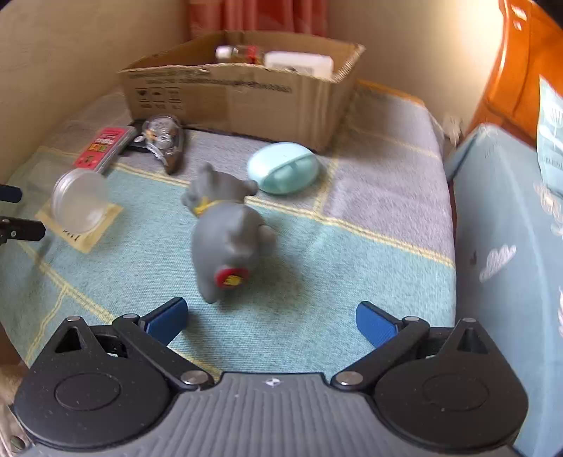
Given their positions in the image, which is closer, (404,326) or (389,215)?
(404,326)

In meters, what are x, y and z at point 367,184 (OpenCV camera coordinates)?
(0.084, -0.050, 0.217)

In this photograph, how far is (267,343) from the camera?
0.462ft

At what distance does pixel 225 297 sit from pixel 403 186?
0.605ft

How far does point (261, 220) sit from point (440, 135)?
0.383m

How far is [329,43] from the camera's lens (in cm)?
32.5

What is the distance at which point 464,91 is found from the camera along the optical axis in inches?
28.79

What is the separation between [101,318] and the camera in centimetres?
14.2

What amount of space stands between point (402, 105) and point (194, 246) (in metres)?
0.378

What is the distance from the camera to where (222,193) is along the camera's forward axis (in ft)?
0.496

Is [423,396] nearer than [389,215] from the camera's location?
Yes

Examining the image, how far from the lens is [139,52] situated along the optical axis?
15.76 inches

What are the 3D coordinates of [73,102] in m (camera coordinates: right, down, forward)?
(-0.355, -0.247, 0.319)

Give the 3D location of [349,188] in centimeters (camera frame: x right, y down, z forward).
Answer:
(6.7, -4.5, 21.4)

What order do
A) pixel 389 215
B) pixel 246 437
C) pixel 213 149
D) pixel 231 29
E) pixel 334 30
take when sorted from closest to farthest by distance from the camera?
1. pixel 246 437
2. pixel 389 215
3. pixel 213 149
4. pixel 231 29
5. pixel 334 30

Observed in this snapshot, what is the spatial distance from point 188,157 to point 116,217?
3.52 inches

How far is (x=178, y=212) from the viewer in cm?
19.5

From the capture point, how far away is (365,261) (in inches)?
6.82

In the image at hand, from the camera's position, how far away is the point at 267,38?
34.9 centimetres

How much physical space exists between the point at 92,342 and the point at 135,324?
0.062ft

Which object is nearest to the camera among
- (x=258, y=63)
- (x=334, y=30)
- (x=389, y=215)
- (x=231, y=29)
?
(x=389, y=215)

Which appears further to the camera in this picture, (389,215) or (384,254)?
(389,215)

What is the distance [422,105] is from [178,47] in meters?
0.397
